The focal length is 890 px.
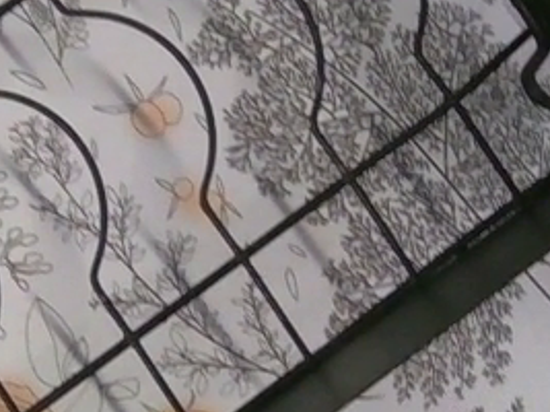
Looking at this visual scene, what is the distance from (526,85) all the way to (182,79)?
10.2 centimetres

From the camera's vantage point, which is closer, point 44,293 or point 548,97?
point 44,293

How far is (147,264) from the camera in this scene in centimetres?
25.3

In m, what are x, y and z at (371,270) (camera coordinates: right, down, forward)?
(0.027, 0.019, 0.262)

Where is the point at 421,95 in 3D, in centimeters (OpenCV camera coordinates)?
(4.2, -3.2, 26.7)

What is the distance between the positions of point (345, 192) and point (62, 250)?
8.4 centimetres

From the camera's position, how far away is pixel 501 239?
267 mm

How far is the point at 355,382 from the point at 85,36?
127 millimetres

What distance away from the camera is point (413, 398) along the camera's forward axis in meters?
0.261

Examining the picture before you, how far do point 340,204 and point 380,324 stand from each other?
1.43 inches

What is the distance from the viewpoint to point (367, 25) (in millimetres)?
266

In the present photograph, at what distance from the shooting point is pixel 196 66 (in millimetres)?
259

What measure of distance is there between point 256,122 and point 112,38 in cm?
4.9

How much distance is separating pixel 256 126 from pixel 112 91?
43 mm

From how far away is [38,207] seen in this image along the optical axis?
250 mm

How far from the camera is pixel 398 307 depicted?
0.858 ft

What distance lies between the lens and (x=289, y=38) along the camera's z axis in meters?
0.263

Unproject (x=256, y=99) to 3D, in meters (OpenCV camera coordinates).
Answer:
(-0.006, -0.031, 0.260)

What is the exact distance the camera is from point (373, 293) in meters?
0.262
